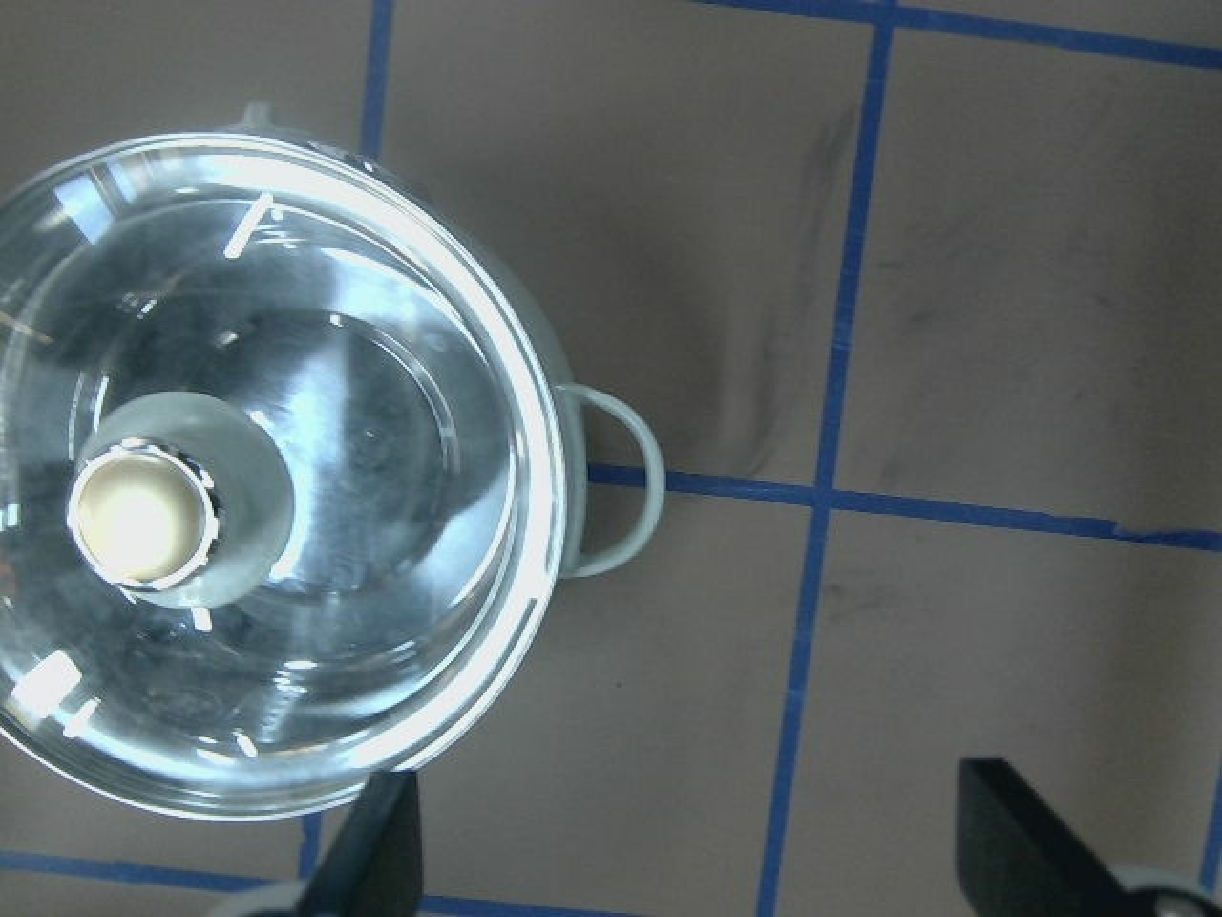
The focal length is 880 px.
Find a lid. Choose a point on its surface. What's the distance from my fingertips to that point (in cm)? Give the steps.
Where the fingertips would meet: pixel (682, 784), depth ≈ 16.0 cm
Lid: pixel (358, 392), depth ≈ 39.3 cm
Ahead = object depth - fingertip depth = 39.3 - 16.0 = 23.3 cm
Right of the fingertips ≈ -12.9 cm
Down from the fingertips ≈ -8.7 cm
Distance = sqrt(ahead^2 + right^2 + down^2) = sqrt(23.3^2 + (-12.9)^2 + (-8.7)^2) = 28.0 cm
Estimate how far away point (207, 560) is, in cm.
25.2
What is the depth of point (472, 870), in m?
0.463
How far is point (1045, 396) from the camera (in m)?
0.446
